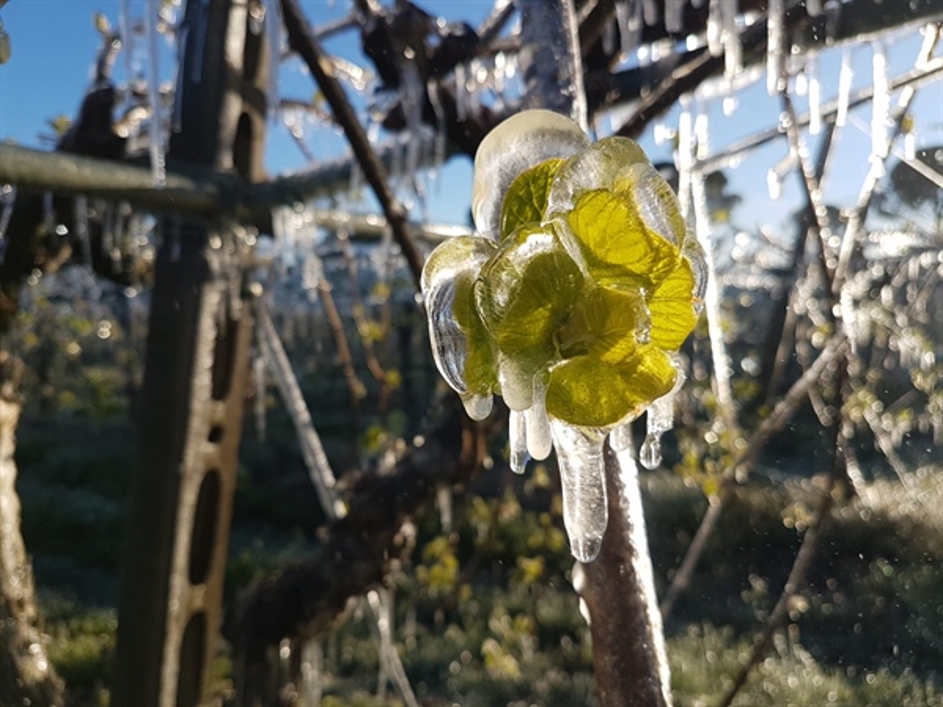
Operator: Camera-to-brown branch at 355,545 range? Reply in plain English.
Robot: It's 0.988 metres away.
Operator: Camera-to-pixel 653,227 range? Reply in plain English.
Robot: It's 0.457 metres away.
Operator: Camera-to-pixel 5,267 range? Reply in plain English.
Robot: It's 1.086 metres away.
Operator: Camera-to-thin twig at 744,462 range? Reply in plain English.
Robot: It's 0.891 metres away.
Operator: Camera-to-pixel 197,55 range? Reply in plain English.
Robot: It's 0.926 metres away.
Operator: Camera-to-pixel 222,186 range? Reply in plain English.
Robot: It's 0.874 metres away.
Operator: Let me check the distance from the thin twig at 744,462 to the brown branch at 355,545. Reply in plain English.
Robot: About 0.292 metres apart.
Operator: need distance pixel 653,227 to pixel 197,55
Reply in plain English.
Robot: Somewhere around 0.556 metres.
